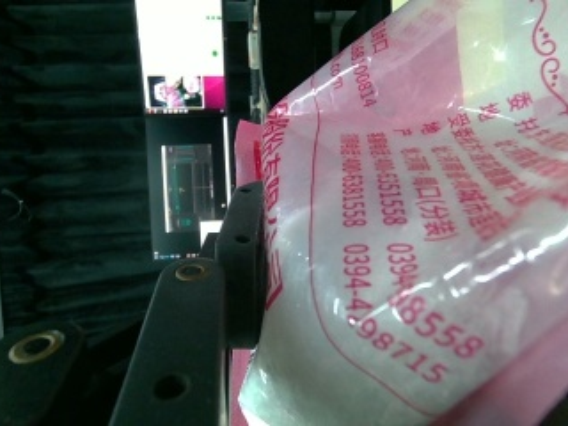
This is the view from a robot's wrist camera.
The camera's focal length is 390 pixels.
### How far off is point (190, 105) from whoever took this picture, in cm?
The depth is 208.8 centimeters.

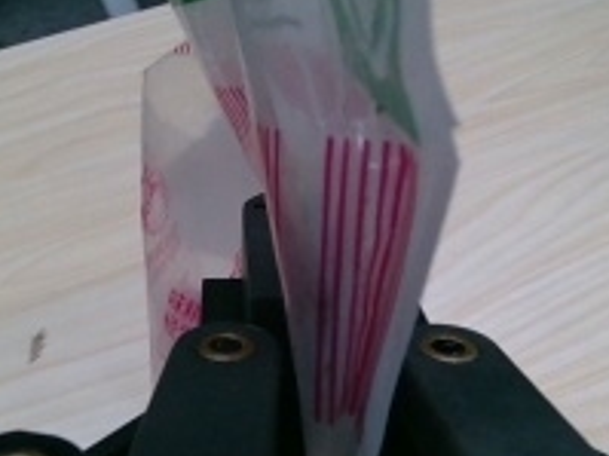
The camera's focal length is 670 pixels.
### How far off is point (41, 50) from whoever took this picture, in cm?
The depth is 40.6 centimeters.

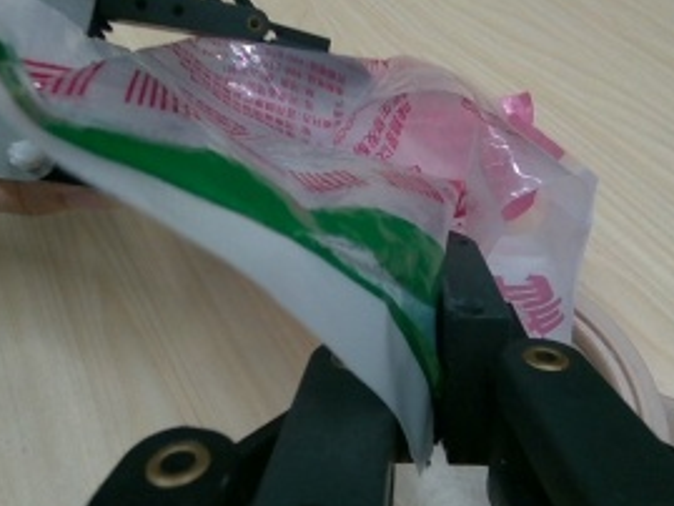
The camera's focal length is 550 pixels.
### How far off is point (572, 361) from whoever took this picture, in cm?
The depth is 7.0 centimeters.

